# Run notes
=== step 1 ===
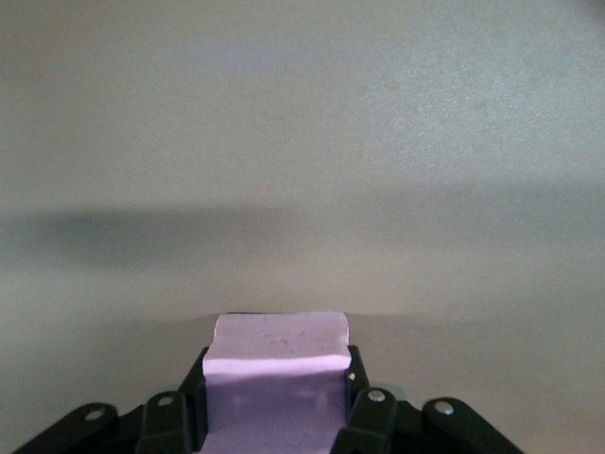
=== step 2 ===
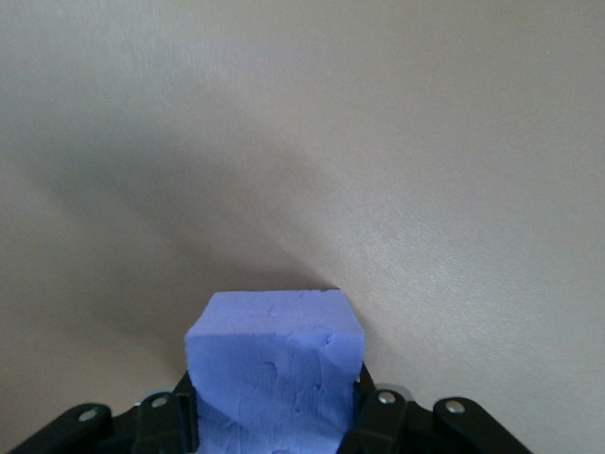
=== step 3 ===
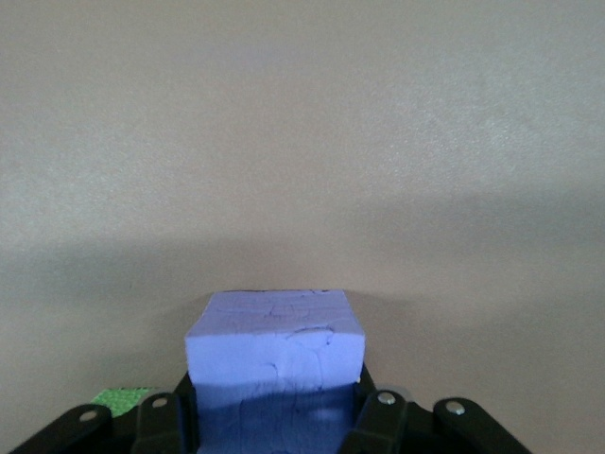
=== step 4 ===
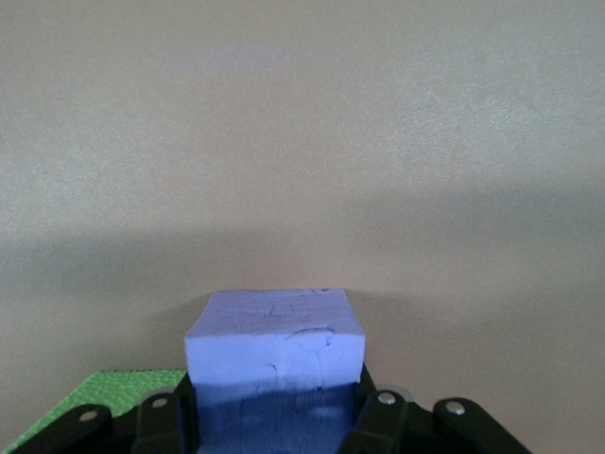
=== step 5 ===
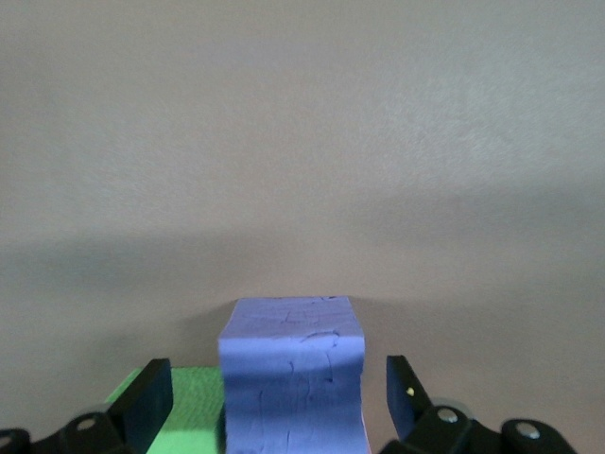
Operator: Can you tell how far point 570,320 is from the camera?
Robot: Relative to the camera, point 570,320 sits at a depth of 215 millimetres.
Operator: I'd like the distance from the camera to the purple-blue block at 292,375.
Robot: The purple-blue block at 292,375 is at a depth of 149 millimetres.
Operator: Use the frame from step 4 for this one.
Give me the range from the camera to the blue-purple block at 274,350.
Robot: The camera sees the blue-purple block at 274,350 at a depth of 119 millimetres.
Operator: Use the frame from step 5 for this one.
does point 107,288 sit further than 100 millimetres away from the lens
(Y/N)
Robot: Y.
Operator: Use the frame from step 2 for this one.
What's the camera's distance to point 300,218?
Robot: Point 300,218 appears at a camera distance of 181 millimetres.
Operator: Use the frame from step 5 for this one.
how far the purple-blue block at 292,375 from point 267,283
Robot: A straight line from the purple-blue block at 292,375 to point 267,283 would be 70 millimetres long.
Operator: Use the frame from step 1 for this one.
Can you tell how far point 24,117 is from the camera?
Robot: The scene depth at point 24,117 is 177 millimetres.
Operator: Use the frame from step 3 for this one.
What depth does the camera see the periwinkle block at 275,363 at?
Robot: The periwinkle block at 275,363 is at a depth of 120 millimetres.
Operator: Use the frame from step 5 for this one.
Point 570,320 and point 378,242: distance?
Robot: Straight-line distance, point 570,320 to point 378,242: 125 millimetres.
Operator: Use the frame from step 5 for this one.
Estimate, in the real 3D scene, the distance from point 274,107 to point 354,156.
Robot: Measured in 3D, the distance from point 274,107 to point 354,156 is 52 millimetres.
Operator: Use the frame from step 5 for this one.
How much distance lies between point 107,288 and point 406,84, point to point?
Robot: From point 107,288 to point 406,84 it is 205 millimetres.
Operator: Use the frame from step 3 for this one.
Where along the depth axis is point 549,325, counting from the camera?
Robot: The distance from the camera to point 549,325 is 184 millimetres.
